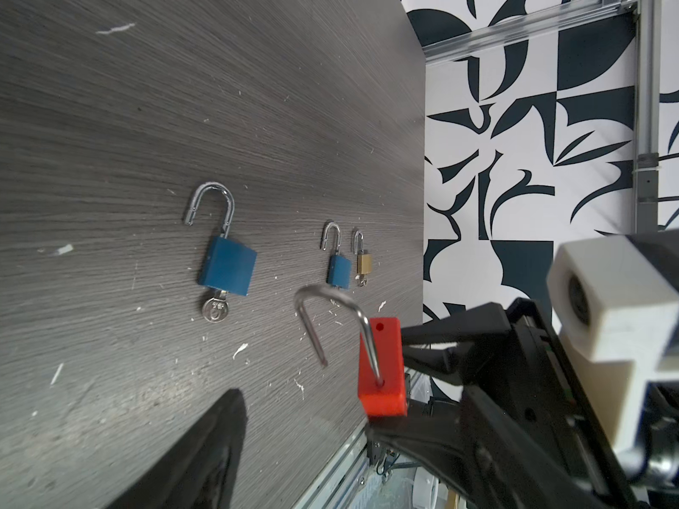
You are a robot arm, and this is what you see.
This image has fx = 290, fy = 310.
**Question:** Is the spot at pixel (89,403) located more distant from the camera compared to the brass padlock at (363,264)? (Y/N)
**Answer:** N

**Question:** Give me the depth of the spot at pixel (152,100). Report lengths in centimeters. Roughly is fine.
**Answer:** 18 centimeters from the camera.

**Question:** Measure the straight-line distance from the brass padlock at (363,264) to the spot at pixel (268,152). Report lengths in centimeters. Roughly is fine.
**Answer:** Looks like 22 centimeters.

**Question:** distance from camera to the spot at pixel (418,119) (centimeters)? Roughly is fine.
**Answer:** The depth is 67 centimeters.

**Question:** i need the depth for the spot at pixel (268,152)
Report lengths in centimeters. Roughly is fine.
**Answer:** Maybe 26 centimeters.

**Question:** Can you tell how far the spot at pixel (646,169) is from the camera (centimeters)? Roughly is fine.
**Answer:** The camera is 55 centimeters from the spot at pixel (646,169).

